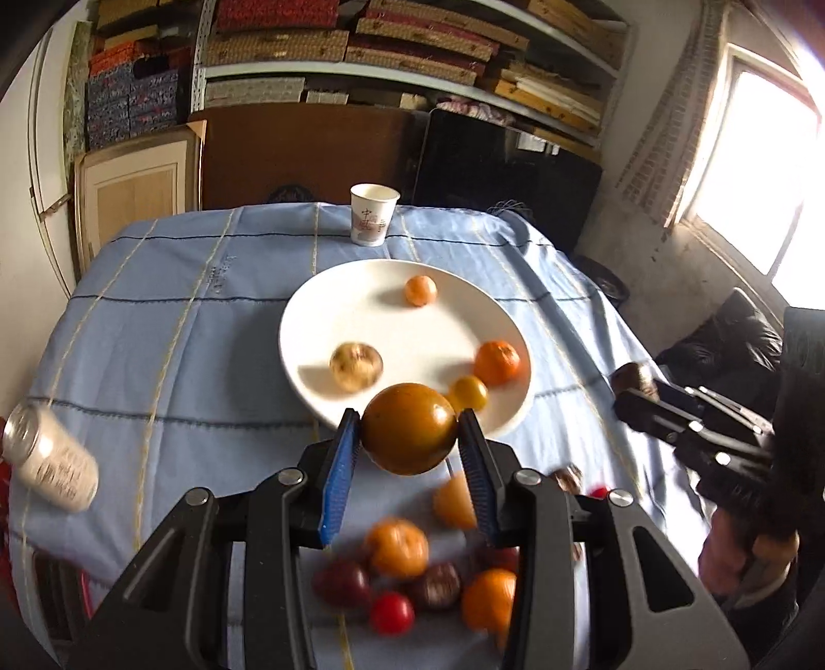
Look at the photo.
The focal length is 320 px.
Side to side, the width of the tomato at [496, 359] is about 5 cm.
